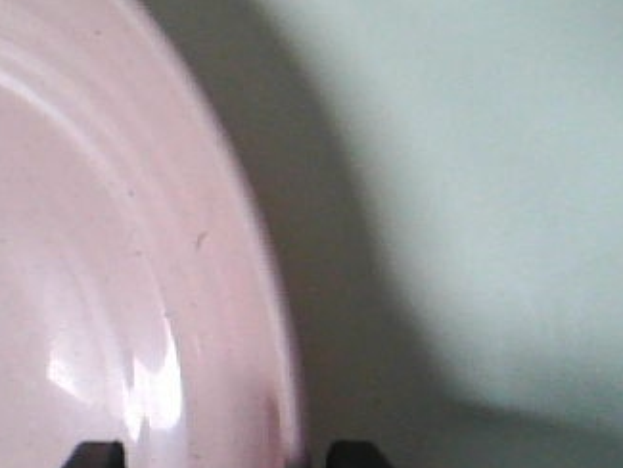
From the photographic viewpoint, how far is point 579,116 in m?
0.139

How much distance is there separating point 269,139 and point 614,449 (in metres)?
0.071

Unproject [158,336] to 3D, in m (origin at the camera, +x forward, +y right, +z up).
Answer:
(0.164, -0.027, -0.018)

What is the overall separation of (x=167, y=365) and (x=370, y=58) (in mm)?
62

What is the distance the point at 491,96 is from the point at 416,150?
0.013 metres

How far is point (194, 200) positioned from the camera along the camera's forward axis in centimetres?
15.7

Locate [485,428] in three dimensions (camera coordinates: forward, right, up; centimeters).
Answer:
(14.2, 2.6, -2.9)

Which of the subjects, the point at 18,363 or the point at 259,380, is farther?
the point at 18,363

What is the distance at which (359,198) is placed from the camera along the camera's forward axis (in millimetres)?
151

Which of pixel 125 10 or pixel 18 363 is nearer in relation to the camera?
pixel 125 10

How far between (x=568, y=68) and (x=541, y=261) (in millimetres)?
28

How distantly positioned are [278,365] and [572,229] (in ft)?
0.151

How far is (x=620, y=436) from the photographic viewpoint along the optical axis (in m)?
0.135

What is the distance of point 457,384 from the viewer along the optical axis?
0.144 metres

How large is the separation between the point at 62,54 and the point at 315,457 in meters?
0.084

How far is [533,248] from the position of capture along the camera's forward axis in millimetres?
141

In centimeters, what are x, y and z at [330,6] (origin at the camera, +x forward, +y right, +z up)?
(15.4, 0.3, 3.6)

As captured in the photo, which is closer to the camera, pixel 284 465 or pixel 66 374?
pixel 284 465

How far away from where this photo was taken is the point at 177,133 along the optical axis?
158 millimetres

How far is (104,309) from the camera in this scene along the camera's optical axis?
0.168 m

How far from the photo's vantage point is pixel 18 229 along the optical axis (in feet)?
0.571
